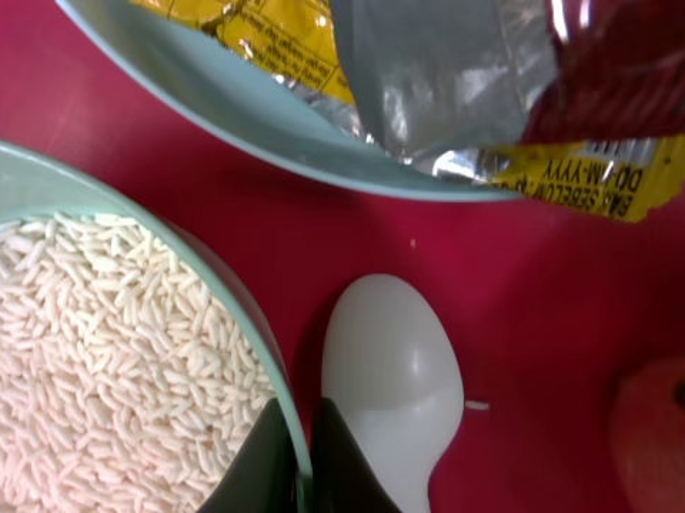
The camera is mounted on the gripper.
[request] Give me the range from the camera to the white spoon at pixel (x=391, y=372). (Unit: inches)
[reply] 4.2 inches
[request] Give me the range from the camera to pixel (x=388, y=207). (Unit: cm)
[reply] 10.9 centimeters
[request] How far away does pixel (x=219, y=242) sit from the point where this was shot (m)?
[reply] 0.106 meters
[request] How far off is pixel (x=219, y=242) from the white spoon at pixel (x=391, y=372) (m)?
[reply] 0.050 meters
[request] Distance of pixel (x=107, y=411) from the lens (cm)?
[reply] 10.0 centimeters
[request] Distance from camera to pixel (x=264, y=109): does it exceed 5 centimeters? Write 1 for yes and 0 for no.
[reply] 1
